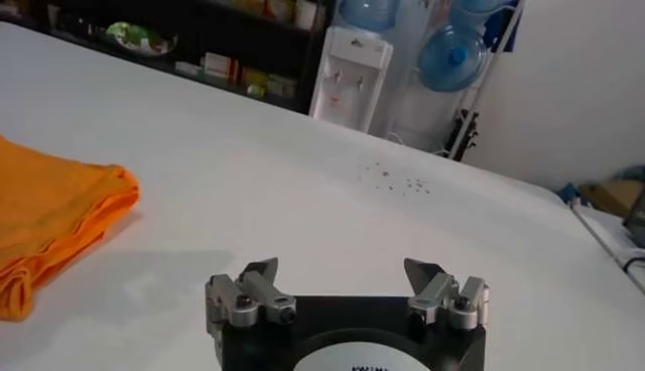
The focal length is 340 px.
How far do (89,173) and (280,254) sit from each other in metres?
0.195

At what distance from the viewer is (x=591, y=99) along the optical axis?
1.662 m

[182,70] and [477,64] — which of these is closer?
[477,64]

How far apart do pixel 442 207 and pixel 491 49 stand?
1.197 meters

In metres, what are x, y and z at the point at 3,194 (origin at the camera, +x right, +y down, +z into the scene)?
(-0.270, 0.004, 0.278)

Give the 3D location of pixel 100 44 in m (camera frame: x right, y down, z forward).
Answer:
(-1.196, -0.762, 1.749)

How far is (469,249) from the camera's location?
40.9 centimetres

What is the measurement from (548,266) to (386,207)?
0.711 feet

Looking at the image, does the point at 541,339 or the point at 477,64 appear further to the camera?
the point at 477,64

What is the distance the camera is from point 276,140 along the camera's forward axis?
53.6 cm

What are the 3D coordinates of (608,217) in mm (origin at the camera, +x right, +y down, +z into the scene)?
(504, 50, 592)

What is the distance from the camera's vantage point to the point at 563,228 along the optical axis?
1.717 ft

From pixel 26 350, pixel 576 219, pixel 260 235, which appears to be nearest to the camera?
pixel 26 350

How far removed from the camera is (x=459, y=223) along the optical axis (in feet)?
1.494

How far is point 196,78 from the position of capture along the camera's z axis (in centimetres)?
173.6

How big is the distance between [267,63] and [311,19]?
0.442 metres

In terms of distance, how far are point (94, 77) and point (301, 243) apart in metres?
0.508

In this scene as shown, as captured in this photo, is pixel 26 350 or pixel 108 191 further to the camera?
pixel 108 191

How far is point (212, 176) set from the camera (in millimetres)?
406

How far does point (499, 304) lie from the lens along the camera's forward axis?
337 millimetres

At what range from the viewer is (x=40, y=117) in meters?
0.424

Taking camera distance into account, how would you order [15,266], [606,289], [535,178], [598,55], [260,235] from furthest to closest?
[535,178] → [598,55] → [606,289] → [260,235] → [15,266]

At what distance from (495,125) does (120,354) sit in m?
1.966
